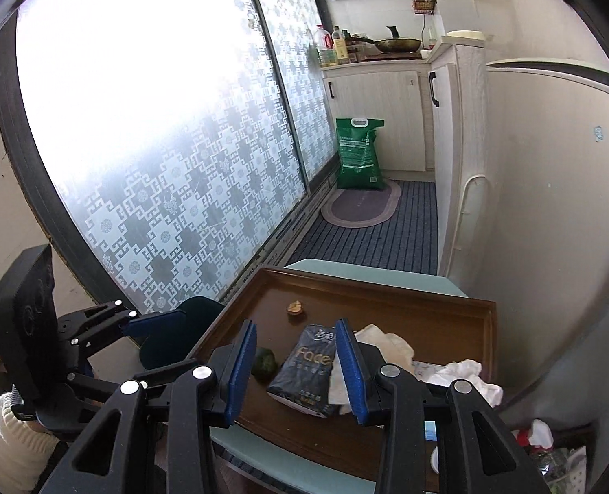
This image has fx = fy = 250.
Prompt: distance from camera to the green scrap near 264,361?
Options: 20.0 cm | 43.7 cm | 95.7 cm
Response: 20.0 cm

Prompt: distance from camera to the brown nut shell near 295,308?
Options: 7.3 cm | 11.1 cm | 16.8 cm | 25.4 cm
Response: 25.4 cm

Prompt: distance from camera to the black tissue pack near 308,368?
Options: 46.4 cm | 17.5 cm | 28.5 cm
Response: 17.5 cm

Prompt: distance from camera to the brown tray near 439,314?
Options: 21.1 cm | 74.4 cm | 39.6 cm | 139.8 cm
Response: 21.1 cm

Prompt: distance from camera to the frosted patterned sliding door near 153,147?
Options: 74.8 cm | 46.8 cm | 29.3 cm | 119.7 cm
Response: 46.8 cm

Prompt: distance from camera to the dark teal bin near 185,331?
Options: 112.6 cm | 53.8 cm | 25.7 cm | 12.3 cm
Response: 53.8 cm

